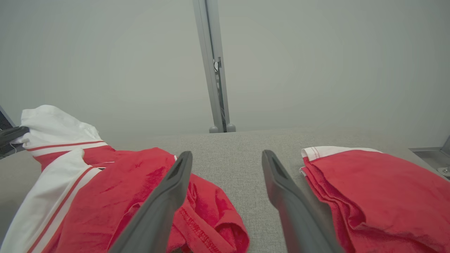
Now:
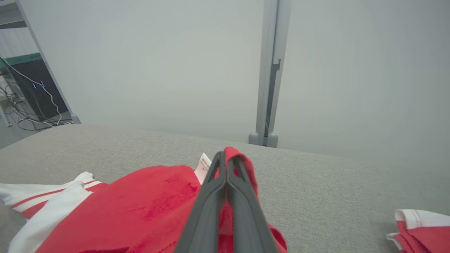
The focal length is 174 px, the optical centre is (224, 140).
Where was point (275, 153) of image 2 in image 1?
[223, 135]
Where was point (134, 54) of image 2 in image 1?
[83, 72]
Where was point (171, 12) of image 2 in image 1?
[112, 28]
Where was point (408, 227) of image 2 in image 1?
[310, 159]
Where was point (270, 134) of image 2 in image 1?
[228, 125]
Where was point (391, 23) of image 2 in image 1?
[301, 14]
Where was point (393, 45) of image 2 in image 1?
[307, 32]
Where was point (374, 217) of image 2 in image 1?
[294, 162]
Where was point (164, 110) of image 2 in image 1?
[123, 122]
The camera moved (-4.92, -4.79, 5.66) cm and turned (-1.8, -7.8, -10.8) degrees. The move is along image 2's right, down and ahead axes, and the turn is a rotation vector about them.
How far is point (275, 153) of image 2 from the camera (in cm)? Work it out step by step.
Same point in image 1: (223, 135)
Lens distortion: small
Corrected for the turn = (223, 135) rotated by (1.8, 7.8, 10.8) degrees = (248, 132)
Parallax in x = 248 - 275 = -27 px
Pixels from centre = 248 - 224 = 24 px
Depth = (focal length * move right - pixels from centre * move ahead) / parallax = (174 * (-4.92) - 24 * 5.66) / (-27) = (-856.08 - 135.84) / (-27) = -991.92 / (-27) = 36.7 cm
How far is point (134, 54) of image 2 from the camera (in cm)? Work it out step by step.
Same point in image 1: (83, 72)
Lens distortion: small
Corrected for the turn = (83, 72) rotated by (1.8, 7.8, 10.8) degrees = (131, 51)
Parallax in x = 131 - 134 = -3 px, too small to triangulate
Depth by eye: about 65.1 cm
